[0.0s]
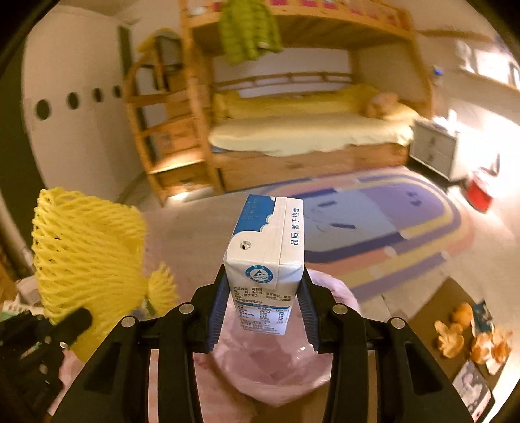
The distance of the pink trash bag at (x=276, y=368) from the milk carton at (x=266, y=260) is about 331mm.
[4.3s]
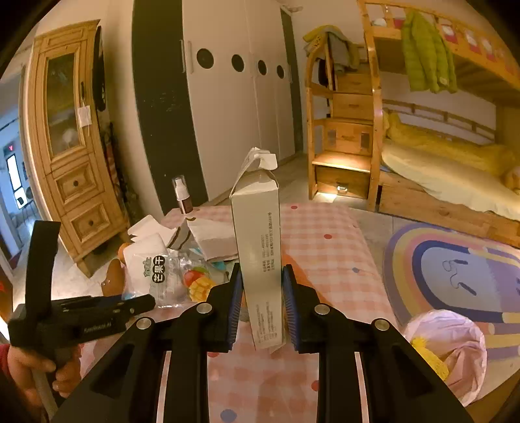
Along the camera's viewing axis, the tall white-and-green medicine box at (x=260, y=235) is 109mm out.
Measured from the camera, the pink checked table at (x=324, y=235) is 351mm away.
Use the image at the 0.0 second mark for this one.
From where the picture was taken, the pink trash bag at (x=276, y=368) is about 304mm away.
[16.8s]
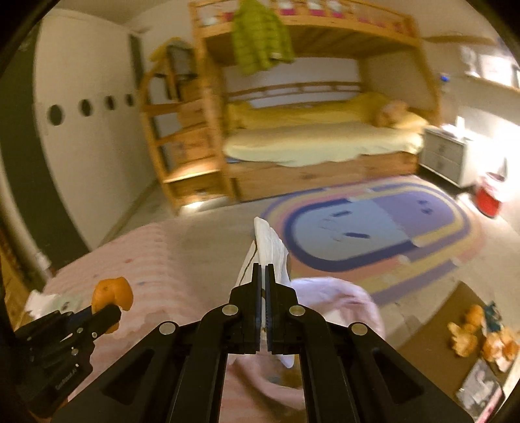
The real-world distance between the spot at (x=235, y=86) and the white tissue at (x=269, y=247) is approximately 2642mm.
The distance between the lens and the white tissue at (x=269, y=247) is 151mm.
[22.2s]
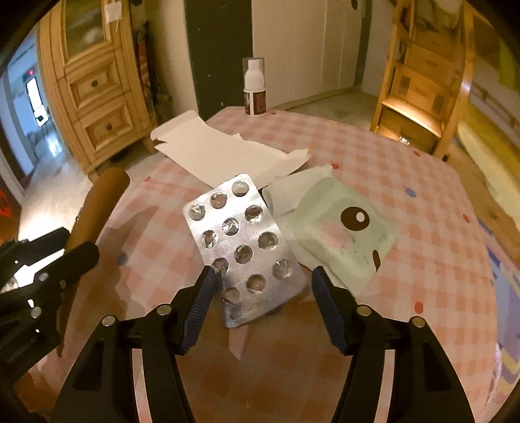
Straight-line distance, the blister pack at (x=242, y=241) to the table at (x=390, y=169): 198mm.
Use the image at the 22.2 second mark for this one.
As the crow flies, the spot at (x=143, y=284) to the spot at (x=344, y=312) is 131mm.
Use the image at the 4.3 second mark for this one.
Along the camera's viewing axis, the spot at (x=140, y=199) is 1228mm out.
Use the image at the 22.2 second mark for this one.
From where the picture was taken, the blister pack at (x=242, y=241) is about 131mm away.
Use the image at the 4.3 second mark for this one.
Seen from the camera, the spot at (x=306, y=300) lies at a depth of 87mm.
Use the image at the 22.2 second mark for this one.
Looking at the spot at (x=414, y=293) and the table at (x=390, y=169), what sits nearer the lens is the spot at (x=414, y=293).
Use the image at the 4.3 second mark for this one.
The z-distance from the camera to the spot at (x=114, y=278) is 271mm.
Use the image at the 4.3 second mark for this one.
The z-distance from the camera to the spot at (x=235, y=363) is 169mm.
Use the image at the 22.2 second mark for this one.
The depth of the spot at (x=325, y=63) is 1230mm.
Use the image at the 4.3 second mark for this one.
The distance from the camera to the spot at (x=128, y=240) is 1119mm.
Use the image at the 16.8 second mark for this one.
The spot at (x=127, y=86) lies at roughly 1463mm from the camera.
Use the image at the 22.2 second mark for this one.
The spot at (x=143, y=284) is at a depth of 123mm.
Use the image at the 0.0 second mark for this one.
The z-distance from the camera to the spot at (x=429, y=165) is 1059mm.
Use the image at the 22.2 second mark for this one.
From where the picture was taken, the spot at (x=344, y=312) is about 73mm away.
